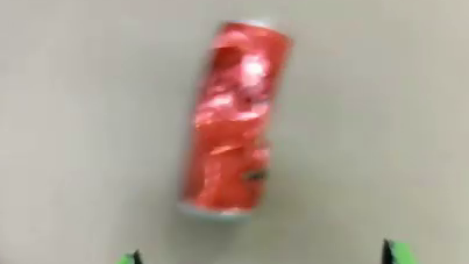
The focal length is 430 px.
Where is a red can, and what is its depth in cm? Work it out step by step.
Location: (234, 118)
Opposite edges: (215, 219), (252, 20)
Apparent size = sqrt((252 - 215)**2 + (219 - 20)**2) = 202 px
True size ~ 13.1 cm
Depth = focal length * true size / apparent size = 430 * 13.1 / 202 = 27.9 cm
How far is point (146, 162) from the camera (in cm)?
30.7
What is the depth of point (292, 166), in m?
0.322
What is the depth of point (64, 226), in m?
0.301
